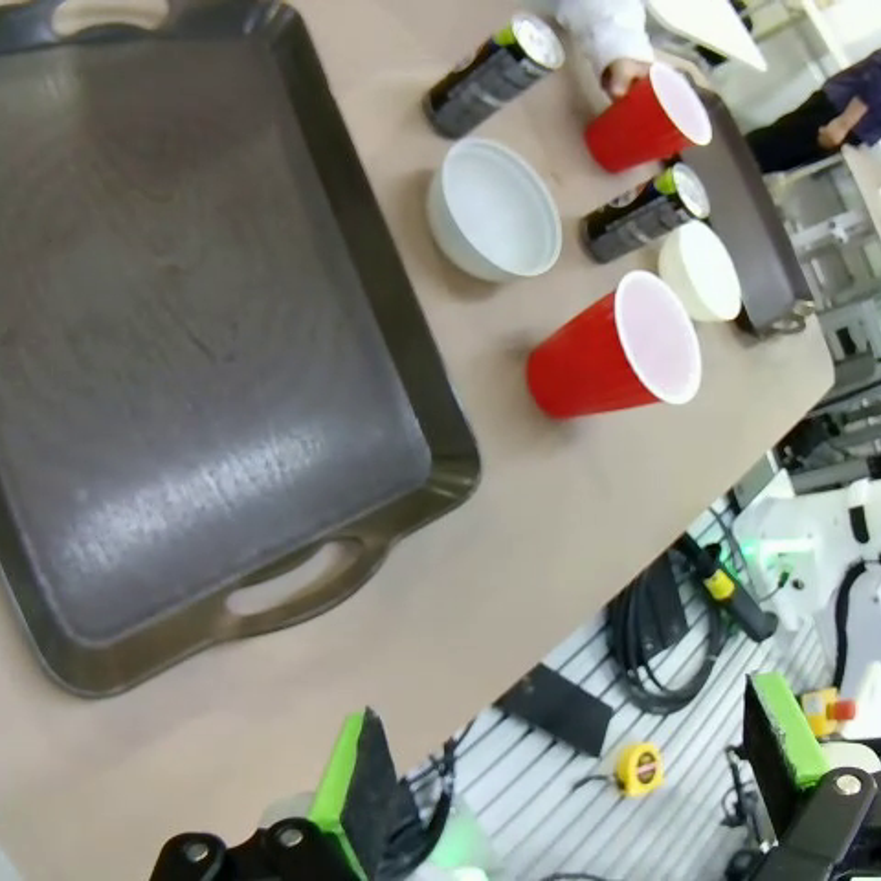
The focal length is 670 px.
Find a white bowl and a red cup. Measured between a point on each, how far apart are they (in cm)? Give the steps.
White bowl: pixel (489, 206), depth ≈ 49.3 cm
Red cup: pixel (612, 377), depth ≈ 44.5 cm
Offset across the image ≈ 16.5 cm
Depth offset = 49.3 - 44.5 = 4.8 cm
Total distance = √(offset across the image² + depth offset²) = √(16.5² + 4.8²) = 17.2 cm
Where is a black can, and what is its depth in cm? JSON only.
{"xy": [672, 200], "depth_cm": 52.9}
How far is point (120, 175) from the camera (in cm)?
30.1
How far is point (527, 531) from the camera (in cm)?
46.8
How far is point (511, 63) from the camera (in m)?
0.426
